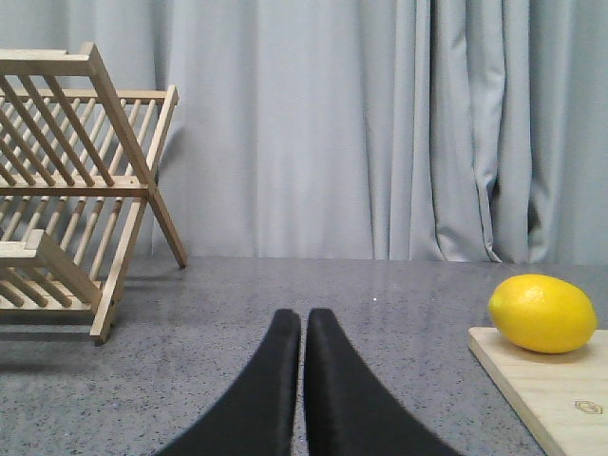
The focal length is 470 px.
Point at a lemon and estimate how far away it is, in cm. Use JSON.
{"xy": [541, 313], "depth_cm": 37.2}
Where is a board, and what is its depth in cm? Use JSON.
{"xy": [556, 391], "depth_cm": 33.8}
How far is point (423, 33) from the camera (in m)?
0.71
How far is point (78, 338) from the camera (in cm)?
46.5
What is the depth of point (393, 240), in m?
0.78
